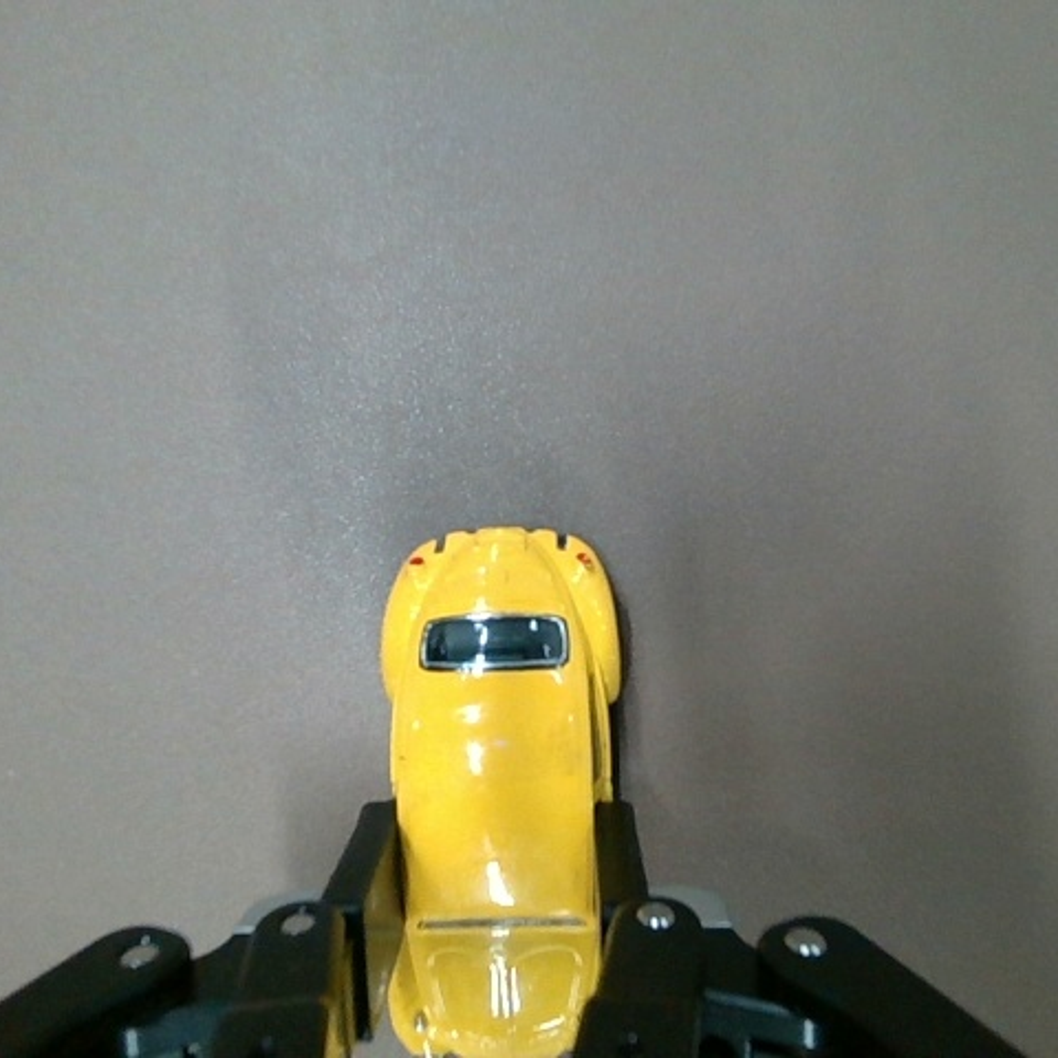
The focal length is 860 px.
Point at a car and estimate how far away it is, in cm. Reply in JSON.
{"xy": [499, 640], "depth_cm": 14.7}
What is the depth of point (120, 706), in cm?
18.2
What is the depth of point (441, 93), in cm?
18.2
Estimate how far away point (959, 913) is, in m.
0.179
